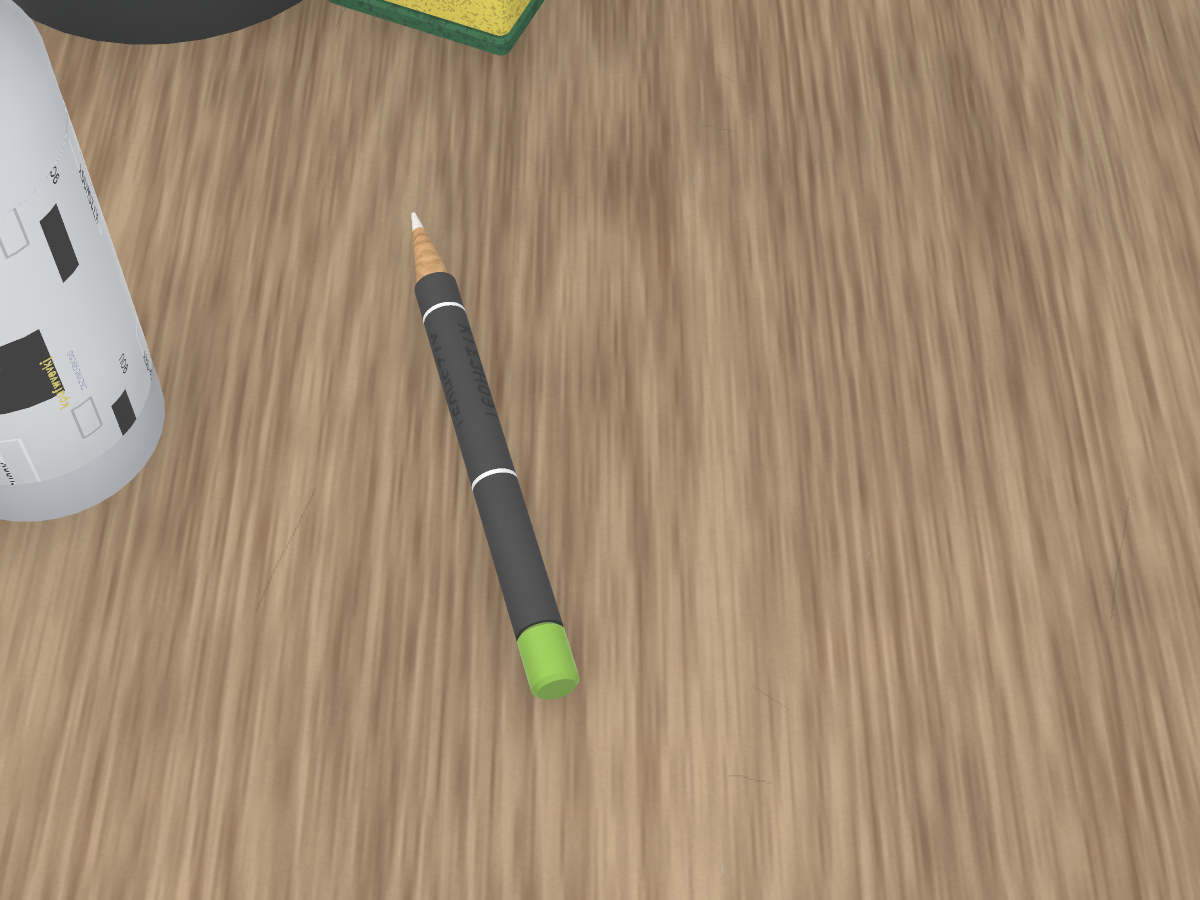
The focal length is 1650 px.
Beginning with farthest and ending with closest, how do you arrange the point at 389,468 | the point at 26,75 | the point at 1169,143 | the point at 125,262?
the point at 1169,143, the point at 125,262, the point at 389,468, the point at 26,75

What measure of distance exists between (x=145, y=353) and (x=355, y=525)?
6.0 cm

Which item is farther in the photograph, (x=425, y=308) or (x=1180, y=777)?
(x=425, y=308)

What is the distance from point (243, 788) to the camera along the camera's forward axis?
329 millimetres

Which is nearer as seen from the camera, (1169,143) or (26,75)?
(26,75)

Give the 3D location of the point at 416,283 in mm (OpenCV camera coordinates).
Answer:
(-44, -40, 394)

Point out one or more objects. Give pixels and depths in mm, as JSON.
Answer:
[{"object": "pen", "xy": [493, 478], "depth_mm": 360}]

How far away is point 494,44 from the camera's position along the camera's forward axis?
1.463 ft

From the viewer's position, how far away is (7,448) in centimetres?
34.0

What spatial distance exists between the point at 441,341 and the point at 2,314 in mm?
105

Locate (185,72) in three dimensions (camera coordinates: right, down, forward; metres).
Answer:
(-0.112, -0.102, 0.444)

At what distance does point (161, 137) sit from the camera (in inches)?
16.94

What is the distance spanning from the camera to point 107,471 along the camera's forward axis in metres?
0.361

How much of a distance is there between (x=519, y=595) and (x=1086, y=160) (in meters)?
0.199

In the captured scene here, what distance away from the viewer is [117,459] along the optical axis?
0.362 m

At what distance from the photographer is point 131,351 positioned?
351 millimetres

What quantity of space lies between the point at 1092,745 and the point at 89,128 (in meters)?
0.291

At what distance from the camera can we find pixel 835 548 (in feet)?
1.192
